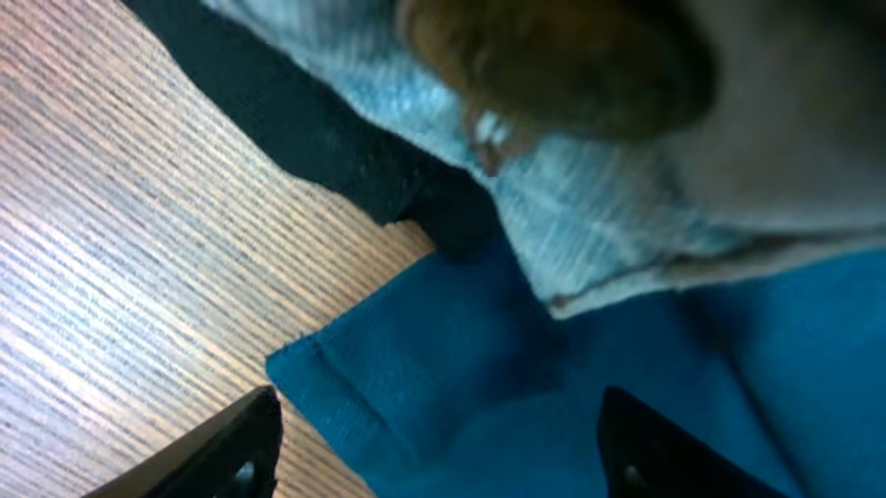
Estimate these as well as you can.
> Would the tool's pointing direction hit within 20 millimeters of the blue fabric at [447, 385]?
yes
